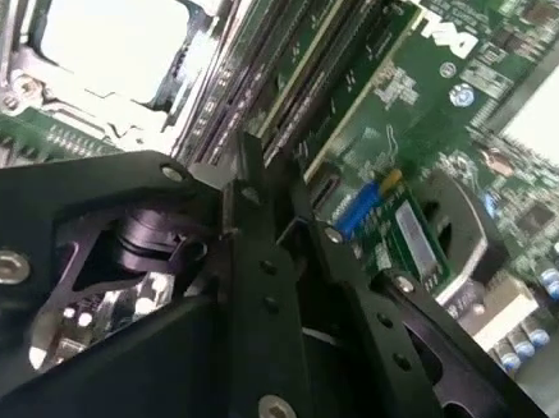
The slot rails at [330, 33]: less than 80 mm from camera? No.
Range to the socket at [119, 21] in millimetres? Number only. 165
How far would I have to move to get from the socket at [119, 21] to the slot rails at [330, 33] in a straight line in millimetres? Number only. 72
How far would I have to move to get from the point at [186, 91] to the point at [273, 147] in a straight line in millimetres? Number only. 40
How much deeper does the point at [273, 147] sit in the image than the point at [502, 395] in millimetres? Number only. 97
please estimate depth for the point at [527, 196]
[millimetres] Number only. 215
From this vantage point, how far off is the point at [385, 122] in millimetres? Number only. 196
